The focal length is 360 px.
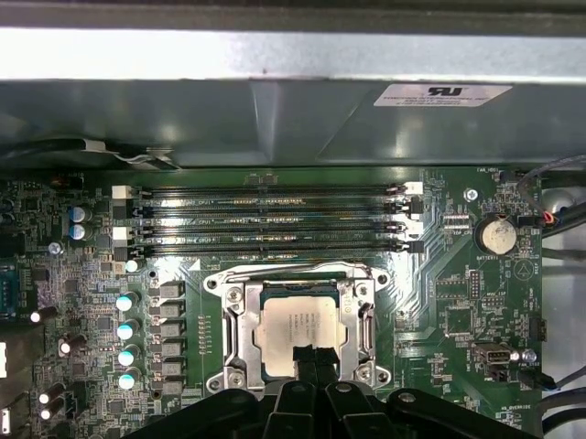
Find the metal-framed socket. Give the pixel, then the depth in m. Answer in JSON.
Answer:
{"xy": [233, 322], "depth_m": 0.197}

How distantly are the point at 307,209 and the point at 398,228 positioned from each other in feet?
0.168

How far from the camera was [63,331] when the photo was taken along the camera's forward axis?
7.69 inches

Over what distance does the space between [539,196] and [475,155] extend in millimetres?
60

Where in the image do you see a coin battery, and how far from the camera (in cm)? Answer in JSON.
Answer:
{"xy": [496, 234], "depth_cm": 20.4}

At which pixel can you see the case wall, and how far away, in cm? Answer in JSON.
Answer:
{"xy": [274, 118], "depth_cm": 11.4}

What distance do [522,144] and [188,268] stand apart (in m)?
0.174

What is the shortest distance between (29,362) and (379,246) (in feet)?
0.640

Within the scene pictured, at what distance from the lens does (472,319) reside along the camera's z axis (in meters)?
0.210

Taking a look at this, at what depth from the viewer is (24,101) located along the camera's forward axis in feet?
0.328

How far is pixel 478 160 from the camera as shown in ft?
0.649

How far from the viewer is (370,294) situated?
0.658 ft

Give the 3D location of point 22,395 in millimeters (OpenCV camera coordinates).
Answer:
(-143, 90, 189)

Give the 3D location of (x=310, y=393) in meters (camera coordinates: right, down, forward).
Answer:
(0.005, 0.051, 0.109)

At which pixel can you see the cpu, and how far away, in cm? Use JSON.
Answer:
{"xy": [295, 327], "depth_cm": 19.6}

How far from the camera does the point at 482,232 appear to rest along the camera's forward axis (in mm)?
204

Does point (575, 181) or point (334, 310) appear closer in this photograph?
point (334, 310)

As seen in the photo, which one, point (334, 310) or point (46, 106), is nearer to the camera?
point (46, 106)

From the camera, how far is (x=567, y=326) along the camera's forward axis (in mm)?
228

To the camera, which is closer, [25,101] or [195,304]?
[25,101]

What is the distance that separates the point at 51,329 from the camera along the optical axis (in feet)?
0.640
